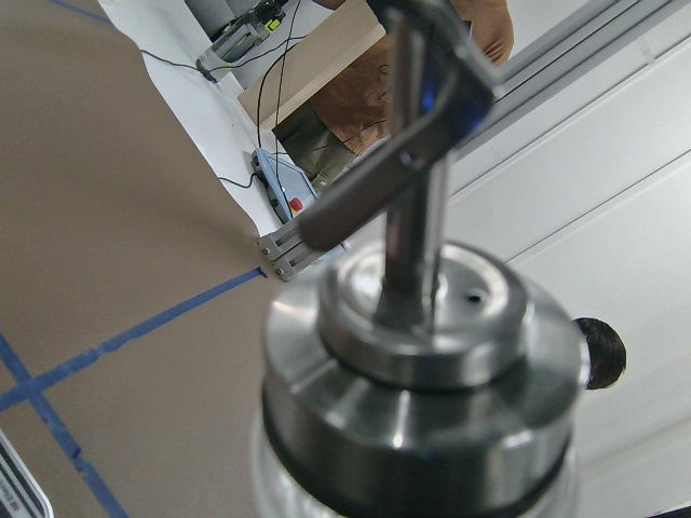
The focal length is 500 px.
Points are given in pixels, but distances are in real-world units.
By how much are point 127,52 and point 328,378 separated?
686 millimetres

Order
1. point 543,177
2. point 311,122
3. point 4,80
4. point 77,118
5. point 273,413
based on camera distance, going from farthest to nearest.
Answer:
point 543,177 > point 311,122 > point 77,118 > point 4,80 > point 273,413

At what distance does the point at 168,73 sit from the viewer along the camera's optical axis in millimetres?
1016

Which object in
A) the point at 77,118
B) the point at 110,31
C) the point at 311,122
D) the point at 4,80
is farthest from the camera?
the point at 311,122

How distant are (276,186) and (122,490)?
0.82 meters

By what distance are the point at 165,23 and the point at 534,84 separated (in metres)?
0.93

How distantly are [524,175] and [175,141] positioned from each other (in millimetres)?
2088

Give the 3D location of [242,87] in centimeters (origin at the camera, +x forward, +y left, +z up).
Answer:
(137.3, 28.7, 46.6)

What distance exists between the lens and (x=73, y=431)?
0.31m

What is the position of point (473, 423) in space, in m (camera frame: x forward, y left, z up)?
(0.125, -0.032, -0.042)

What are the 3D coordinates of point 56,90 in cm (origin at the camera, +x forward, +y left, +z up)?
(49.5, 28.8, 16.6)

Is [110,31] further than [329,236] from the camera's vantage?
Yes

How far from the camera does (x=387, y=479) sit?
123mm

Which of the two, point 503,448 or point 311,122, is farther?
point 311,122

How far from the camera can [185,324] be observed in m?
0.46

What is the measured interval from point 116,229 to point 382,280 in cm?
37.4

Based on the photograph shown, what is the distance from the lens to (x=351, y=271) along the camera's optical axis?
0.518 ft

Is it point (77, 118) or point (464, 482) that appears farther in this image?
point (77, 118)

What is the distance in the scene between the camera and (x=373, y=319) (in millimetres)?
139

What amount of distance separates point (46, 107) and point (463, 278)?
470 mm

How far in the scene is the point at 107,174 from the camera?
19.23 inches

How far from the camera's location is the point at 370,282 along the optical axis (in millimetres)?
152

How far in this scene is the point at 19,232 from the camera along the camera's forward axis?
362 mm
